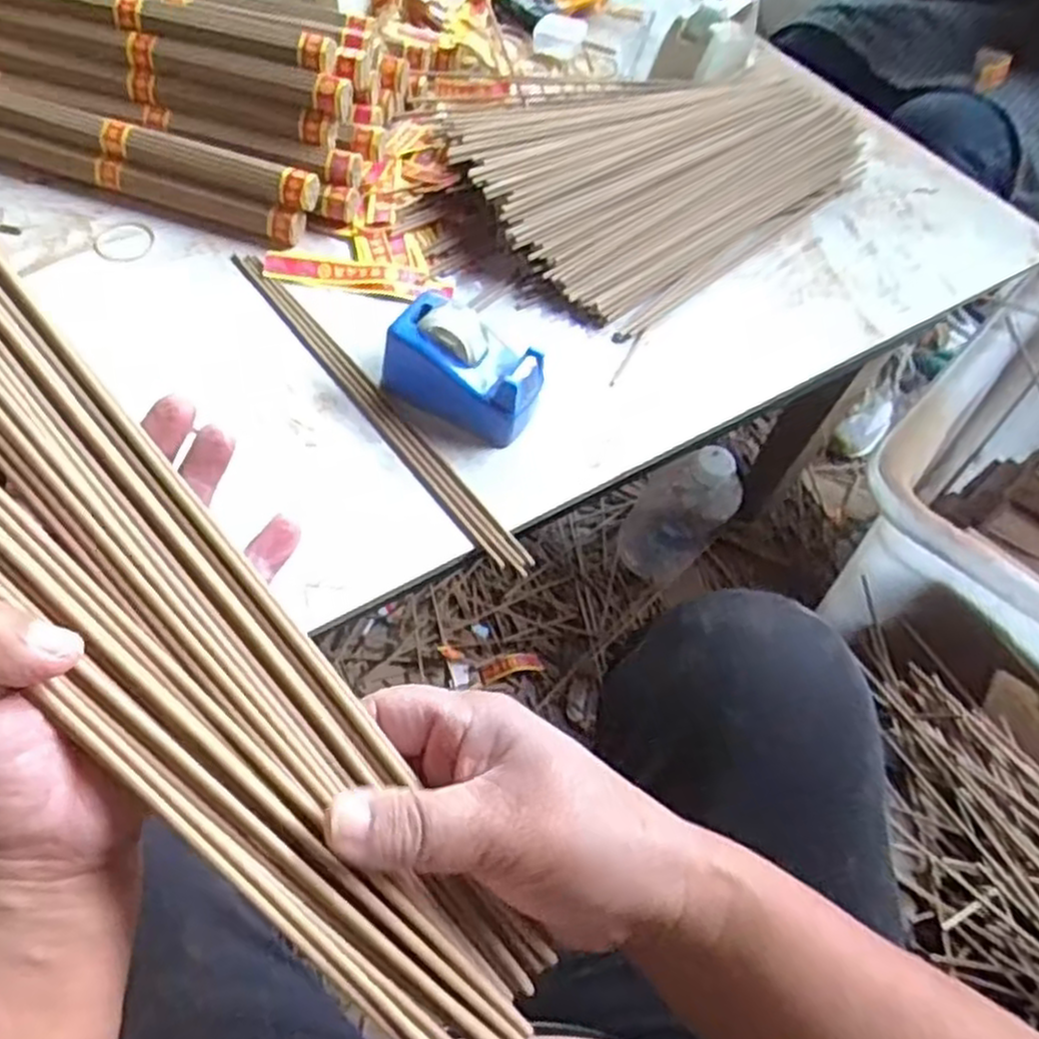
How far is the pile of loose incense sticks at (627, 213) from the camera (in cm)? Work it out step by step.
Edges: (509, 244), (779, 53)
Physical span ≈ 27.7 cm
Span in the image = √((779 − 509)² + (244 − 53)²) = 331 px
Focal length ≈ 780 px
Depth = focal length × physical span ÷ span in the image = 780 × 27.7 ÷ 331 = 65.3 cm
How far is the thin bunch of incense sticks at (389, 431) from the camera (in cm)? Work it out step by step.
Edges: (238, 256), (526, 576)
Physical span ≈ 28.7 cm
Span in the image = √((526 − 238)² + (576 − 256)²) = 431 px
Depth = focal length × physical span ÷ span in the image = 780 × 28.7 ÷ 431 = 51.9 cm
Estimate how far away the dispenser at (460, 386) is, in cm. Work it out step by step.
Edges: (388, 327), (534, 411)
Physical span ≈ 10.8 cm
Span in the image = √((534 − 388)² + (411 − 327)²) = 168 px
Depth = focal length × physical span ÷ span in the image = 780 × 10.8 ÷ 168 = 50.1 cm
